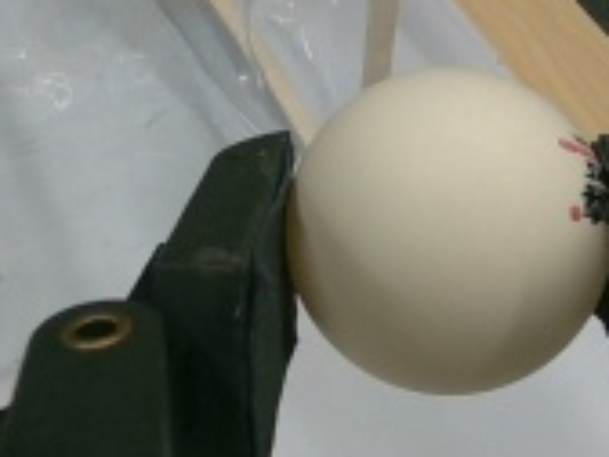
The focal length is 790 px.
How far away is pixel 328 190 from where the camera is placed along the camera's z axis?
0.09 m

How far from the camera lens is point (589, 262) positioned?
0.09 metres

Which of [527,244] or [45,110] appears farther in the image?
[45,110]

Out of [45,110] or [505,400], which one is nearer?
[505,400]

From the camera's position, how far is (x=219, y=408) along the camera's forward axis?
7.8 centimetres

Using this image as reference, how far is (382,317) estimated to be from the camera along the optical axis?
0.283 feet

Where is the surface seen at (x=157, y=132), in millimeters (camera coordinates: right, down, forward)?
(-67, -45, 369)

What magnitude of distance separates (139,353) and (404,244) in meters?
0.03

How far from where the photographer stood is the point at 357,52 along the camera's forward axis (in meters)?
0.29

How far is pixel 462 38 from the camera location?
1.396ft

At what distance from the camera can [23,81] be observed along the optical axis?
37.4cm

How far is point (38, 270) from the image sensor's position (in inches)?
12.86

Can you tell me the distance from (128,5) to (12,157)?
0.10 m

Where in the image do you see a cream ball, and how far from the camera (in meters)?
[447,226], 0.083 meters

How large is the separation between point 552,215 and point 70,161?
30.2 cm

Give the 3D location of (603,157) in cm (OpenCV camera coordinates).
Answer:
(3.6, -0.8, 9.1)

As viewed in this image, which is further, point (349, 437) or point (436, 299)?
point (349, 437)

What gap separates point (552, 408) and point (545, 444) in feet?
0.05
